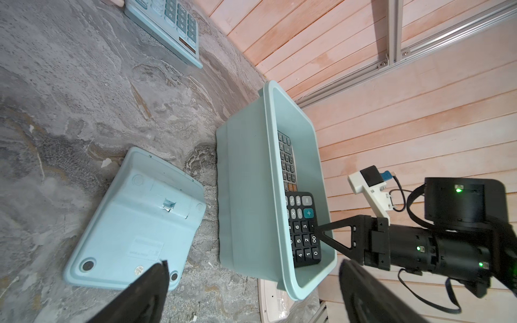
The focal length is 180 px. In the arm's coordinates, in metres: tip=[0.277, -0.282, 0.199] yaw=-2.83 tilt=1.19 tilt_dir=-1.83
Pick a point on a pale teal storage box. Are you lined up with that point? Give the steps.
Pale teal storage box: pixel (255, 252)
Going straight down, the gripper lands at: (123, 261)
Gap right in the image ≈ 0.126 m
Gap up in the image ≈ 0.007 m
Image right, in the arm's axes = (cos(yaw), sin(yaw)) = (cos(-2.83), sin(-2.83)) = (-0.952, -0.307)
Image up, in the arm's axes = (-sin(yaw), cos(yaw)) = (0.307, -0.952)
Move = gap right × image right + gap up × image up = 0.126 × (-0.952, -0.307) + 0.007 × (0.307, -0.952) = (-0.118, -0.045) m
New position = tip + move = (0.277, -0.282) + (-0.118, -0.045) = (0.159, -0.327) m
Distance to move = √((-0.118)² + (-0.045)²) = 0.126 m
Lined up (within 0.02 m)? 0.126 ≥ 0.02, so no
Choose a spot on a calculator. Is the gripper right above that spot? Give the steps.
Calculator: pixel (162, 17)
Going straight down, the gripper lands at: (123, 261)
Gap right in the image ≈ -0.036 m (measured parallel to the ground, though from here the point appears right of the landing spot)
Gap up in the image ≈ 0.327 m
Image right, in the arm's axes = (cos(yaw), sin(yaw)) = (cos(-2.83), sin(-2.83)) = (-0.952, -0.307)
Image up, in the arm's axes = (-sin(yaw), cos(yaw)) = (0.307, -0.952)
Move = gap right × image right + gap up × image up = -0.036 × (-0.952, -0.307) + 0.327 × (0.307, -0.952) = (0.135, -0.300) m
New position = tip + move = (0.277, -0.282) + (0.135, -0.300) = (0.412, -0.582) m
Distance to move = √(0.135² + (-0.300)²) = 0.329 m
Lined up (within 0.02 m)? 0.329 ≥ 0.02, so no
